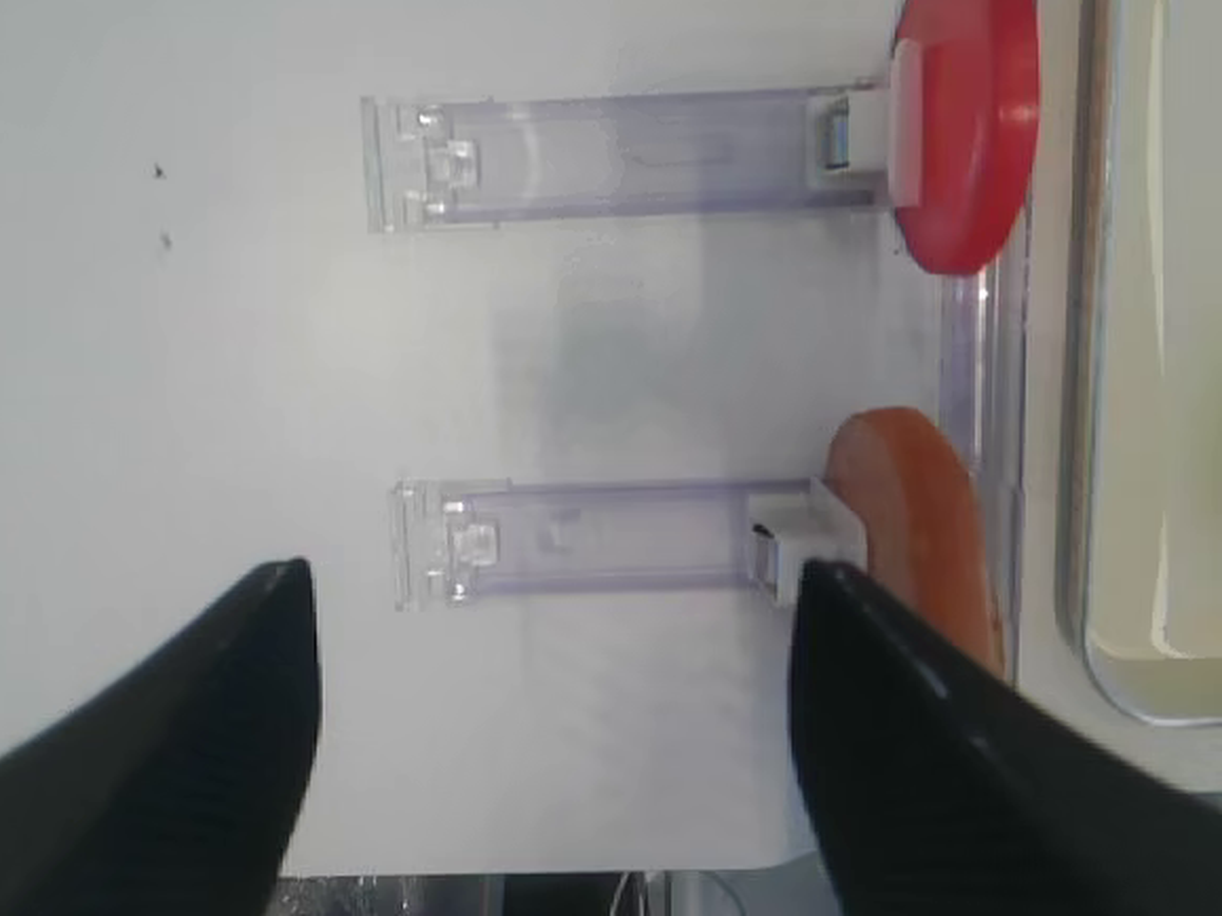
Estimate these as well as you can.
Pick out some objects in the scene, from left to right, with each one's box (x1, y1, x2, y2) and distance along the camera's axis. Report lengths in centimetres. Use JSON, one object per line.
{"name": "clear plastic rail", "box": [363, 87, 882, 232], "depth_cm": 30.0}
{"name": "clear plastic rail", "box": [393, 479, 865, 610], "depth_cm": 31.7}

